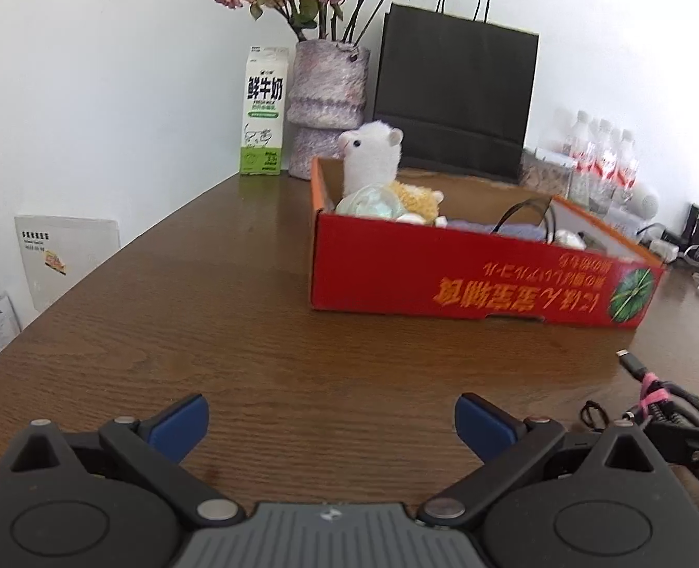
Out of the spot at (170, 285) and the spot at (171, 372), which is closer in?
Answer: the spot at (171, 372)
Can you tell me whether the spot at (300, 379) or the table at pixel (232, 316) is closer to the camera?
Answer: the spot at (300, 379)
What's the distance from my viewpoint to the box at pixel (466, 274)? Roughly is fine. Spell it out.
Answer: two hundred sixty millimetres
